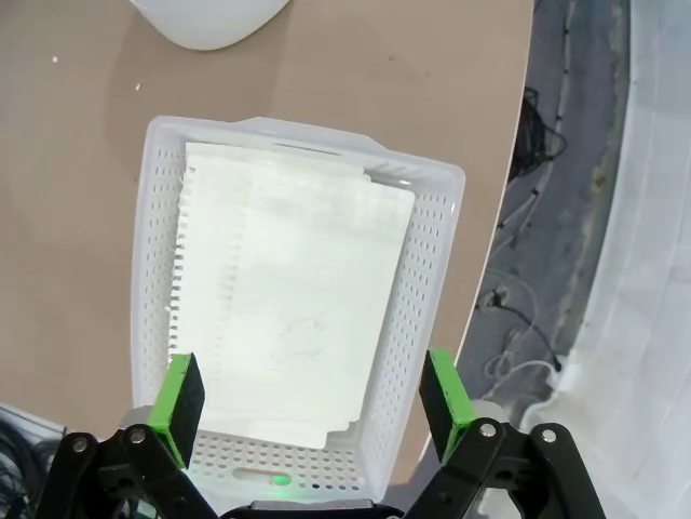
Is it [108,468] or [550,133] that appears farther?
[550,133]

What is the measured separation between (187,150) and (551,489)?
29.9cm

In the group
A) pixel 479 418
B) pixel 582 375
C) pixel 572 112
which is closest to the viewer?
pixel 479 418

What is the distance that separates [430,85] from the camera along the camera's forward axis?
30.6cm

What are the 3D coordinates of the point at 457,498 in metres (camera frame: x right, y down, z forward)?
(0.024, 0.049, 0.072)

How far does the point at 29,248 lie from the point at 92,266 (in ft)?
0.255

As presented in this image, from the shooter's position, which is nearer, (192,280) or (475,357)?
(192,280)

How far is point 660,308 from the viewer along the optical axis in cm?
98.2

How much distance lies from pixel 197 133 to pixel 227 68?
0.082 metres

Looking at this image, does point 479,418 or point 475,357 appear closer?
point 479,418

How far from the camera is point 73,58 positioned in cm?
25.6

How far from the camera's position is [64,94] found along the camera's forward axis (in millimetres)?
262

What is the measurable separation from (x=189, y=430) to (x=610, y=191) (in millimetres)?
1656

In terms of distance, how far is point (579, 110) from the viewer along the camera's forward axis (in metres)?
1.211

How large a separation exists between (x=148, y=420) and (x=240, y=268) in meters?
0.220

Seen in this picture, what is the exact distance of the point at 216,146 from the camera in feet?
0.892

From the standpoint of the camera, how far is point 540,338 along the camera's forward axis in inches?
54.37

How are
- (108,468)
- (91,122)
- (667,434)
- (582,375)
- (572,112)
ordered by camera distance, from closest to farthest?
1. (108,468)
2. (91,122)
3. (667,434)
4. (572,112)
5. (582,375)

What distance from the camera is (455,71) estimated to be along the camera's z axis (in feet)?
1.002

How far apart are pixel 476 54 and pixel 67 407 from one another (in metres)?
0.537

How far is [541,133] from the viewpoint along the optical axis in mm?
1212

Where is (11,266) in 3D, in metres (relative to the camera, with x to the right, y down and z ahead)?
(-0.332, -0.002, 0.287)

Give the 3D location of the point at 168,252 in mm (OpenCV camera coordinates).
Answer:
(-141, -13, 291)
